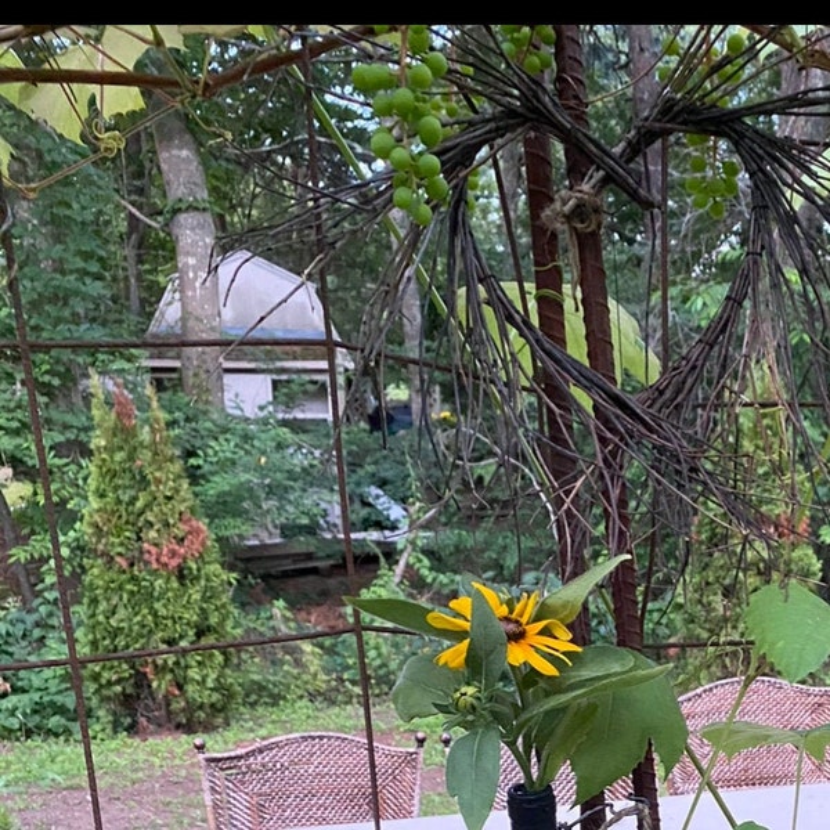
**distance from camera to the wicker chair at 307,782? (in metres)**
2.95

